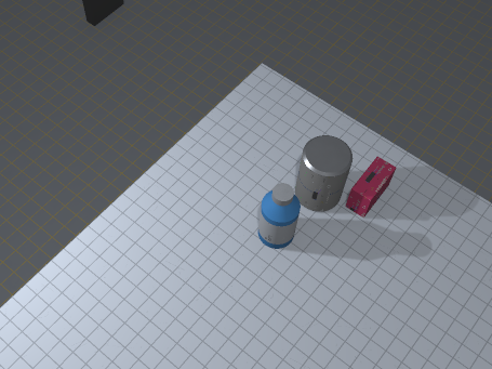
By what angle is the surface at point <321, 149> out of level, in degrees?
0
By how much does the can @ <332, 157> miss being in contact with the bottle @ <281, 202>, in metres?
0.036
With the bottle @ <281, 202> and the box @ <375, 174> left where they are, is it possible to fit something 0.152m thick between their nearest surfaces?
No
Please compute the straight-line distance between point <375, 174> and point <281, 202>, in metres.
0.188
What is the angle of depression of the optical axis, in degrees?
58
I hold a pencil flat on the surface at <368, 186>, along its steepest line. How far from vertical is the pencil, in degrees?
90
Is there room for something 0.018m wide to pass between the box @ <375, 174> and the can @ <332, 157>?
No
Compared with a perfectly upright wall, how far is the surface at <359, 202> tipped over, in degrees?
0
